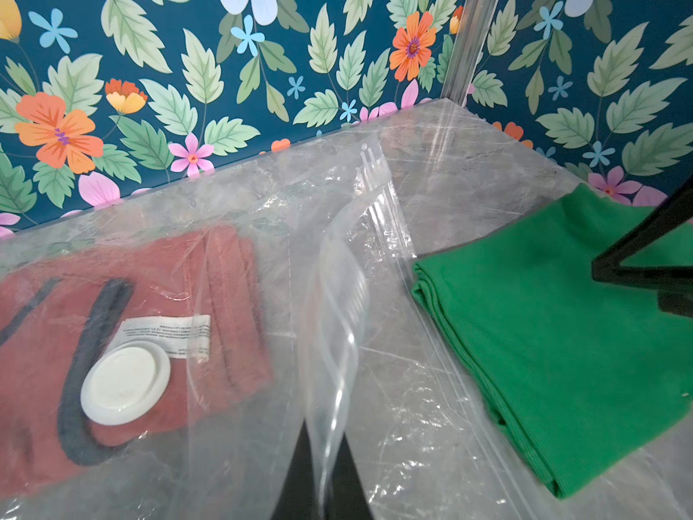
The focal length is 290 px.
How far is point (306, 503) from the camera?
0.06 meters

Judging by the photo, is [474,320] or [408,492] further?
[474,320]

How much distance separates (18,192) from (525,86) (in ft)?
2.23

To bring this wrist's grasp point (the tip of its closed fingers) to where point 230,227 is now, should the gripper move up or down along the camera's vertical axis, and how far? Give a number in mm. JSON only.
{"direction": "up", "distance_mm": 85}

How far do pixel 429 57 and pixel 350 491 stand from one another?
1.829 ft

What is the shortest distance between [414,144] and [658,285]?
1.093 feet

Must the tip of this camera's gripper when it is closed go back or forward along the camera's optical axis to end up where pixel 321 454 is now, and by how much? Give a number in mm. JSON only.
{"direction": "back", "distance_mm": 18}

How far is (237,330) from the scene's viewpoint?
9.67 inches

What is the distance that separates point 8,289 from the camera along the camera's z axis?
0.864 ft

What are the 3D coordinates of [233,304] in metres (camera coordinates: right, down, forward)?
(-0.105, 0.039, 0.261)

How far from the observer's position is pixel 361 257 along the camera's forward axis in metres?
0.30

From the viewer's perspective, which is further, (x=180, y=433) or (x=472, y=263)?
(x=472, y=263)

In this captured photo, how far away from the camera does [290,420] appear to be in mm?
208

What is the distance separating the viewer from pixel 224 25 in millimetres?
316

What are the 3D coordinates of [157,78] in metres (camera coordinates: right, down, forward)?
(-0.213, -0.191, 0.313)

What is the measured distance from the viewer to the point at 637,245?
167mm

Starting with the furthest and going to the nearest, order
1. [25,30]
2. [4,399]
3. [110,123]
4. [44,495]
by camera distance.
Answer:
[110,123] > [25,30] > [4,399] > [44,495]

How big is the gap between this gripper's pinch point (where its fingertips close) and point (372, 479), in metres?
0.13

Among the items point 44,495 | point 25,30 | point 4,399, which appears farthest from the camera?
point 25,30

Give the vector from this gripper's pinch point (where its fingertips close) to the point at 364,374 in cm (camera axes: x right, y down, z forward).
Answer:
(2.0, 3.4, 13.6)

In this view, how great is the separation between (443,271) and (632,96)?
326mm

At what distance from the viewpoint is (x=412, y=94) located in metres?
0.51

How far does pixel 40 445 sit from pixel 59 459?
0.065 ft

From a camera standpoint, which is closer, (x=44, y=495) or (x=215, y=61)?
(x=44, y=495)

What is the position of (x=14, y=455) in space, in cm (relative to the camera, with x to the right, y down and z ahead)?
(-23.2, 12.8, 18.4)

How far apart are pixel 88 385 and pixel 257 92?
1.145ft

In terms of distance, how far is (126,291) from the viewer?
0.868ft
